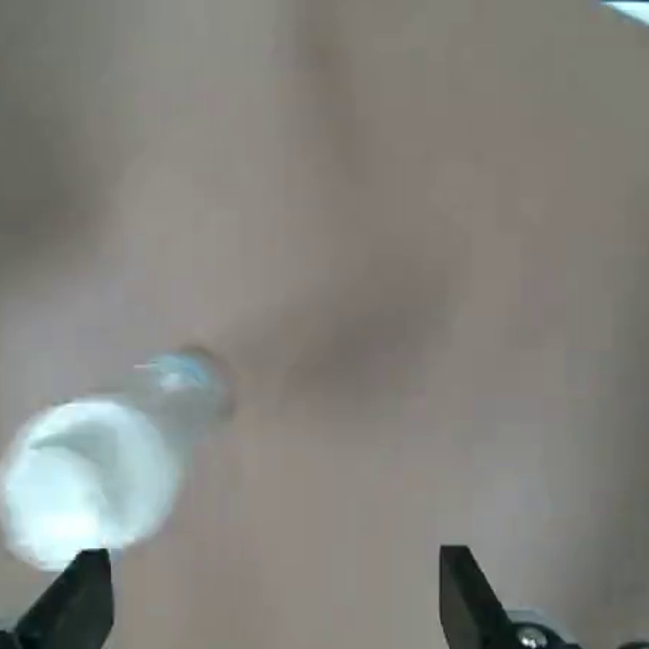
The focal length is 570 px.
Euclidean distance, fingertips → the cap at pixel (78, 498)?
Distance is 12.6 centimeters.
